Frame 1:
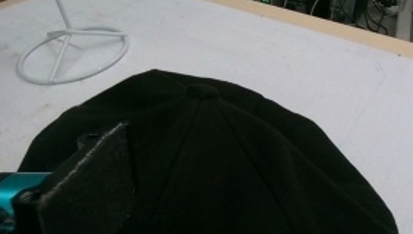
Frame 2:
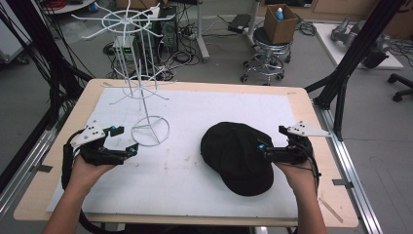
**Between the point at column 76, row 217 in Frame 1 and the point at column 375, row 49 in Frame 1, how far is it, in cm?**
Close to 38.9 centimeters.

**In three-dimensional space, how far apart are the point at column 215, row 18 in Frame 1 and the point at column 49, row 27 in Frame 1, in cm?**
25.4 centimeters

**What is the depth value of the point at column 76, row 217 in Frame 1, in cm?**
The camera is 7.0 centimeters from the point at column 76, row 217 in Frame 1.

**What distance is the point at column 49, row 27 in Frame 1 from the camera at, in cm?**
51.3 centimeters or so.

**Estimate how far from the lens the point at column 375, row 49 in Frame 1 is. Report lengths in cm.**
Roughly 36.5 centimeters from the viewpoint.

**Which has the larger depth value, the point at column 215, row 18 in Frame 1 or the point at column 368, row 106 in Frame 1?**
The point at column 215, row 18 in Frame 1 is the farther one.

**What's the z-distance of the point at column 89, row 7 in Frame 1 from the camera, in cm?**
Close to 55.2 centimeters.

